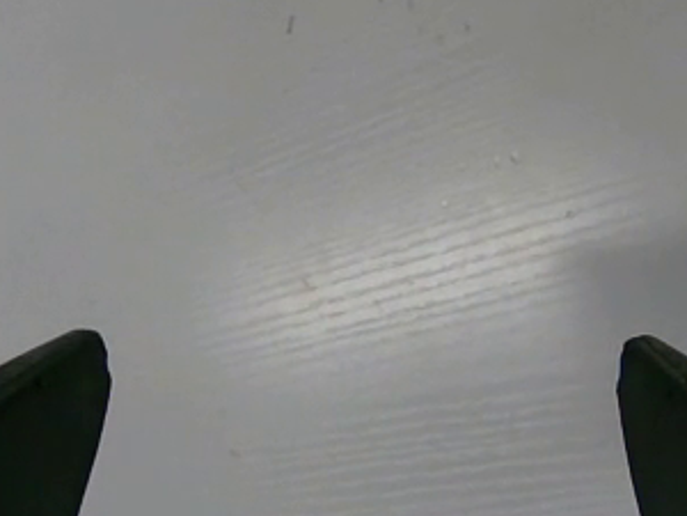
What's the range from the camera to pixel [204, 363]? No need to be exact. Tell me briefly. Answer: 349 mm.
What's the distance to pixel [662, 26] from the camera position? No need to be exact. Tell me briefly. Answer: 265 mm, roughly.
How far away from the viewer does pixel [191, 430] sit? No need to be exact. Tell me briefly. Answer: Maybe 354 mm.
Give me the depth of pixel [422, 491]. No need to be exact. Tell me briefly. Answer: 311 mm or so.
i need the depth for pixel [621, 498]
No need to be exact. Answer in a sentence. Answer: It's roughly 280 mm from the lens.
